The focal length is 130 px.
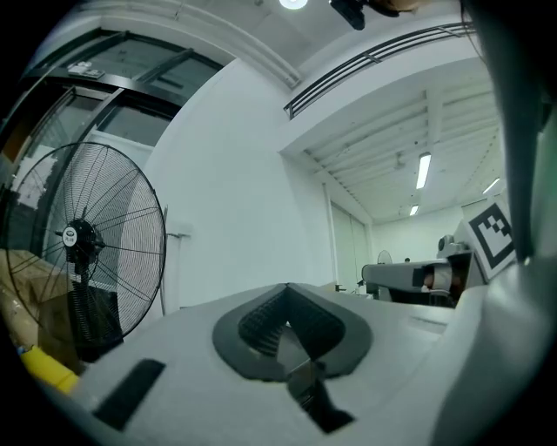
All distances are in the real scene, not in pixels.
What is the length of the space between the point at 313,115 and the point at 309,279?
1885mm

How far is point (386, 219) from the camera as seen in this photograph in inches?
176.20

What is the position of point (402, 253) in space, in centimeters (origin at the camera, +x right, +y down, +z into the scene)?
(439.1, 116.1, 378.6)

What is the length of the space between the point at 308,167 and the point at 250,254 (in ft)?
5.235

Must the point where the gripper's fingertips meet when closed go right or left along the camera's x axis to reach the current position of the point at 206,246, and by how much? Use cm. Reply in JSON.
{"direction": "left", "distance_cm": 51.5}

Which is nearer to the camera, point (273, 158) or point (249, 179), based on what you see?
point (249, 179)

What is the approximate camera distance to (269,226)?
3.954 ft

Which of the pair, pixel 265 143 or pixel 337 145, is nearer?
pixel 265 143

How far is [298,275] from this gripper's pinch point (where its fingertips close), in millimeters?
1364

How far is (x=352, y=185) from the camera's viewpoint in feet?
8.787

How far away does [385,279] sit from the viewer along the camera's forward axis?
122 millimetres

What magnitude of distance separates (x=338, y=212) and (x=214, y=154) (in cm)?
275.6

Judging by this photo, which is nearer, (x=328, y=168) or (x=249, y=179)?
(x=249, y=179)

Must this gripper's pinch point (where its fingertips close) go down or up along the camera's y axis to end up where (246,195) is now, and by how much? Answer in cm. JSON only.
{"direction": "up", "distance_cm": 27.9}

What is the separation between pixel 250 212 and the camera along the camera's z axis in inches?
42.92

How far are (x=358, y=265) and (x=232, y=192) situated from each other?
142.27 inches

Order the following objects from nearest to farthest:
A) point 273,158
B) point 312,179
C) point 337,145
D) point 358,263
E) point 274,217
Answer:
point 274,217 → point 273,158 → point 337,145 → point 312,179 → point 358,263

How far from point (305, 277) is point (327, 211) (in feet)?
3.922

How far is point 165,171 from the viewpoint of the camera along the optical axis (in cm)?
66.2

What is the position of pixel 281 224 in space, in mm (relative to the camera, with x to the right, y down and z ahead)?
(-18, 27, 1324)

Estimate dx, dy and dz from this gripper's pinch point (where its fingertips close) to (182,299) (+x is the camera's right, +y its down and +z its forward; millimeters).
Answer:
(-614, 413, 495)

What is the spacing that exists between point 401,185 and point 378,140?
1802mm

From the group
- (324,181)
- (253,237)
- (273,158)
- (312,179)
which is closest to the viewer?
(253,237)

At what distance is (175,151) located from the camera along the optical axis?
0.715 m

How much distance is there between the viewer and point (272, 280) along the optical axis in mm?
1110

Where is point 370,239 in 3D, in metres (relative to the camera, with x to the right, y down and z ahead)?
(3.248, 0.655, 4.363)

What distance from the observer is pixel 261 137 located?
137.4cm
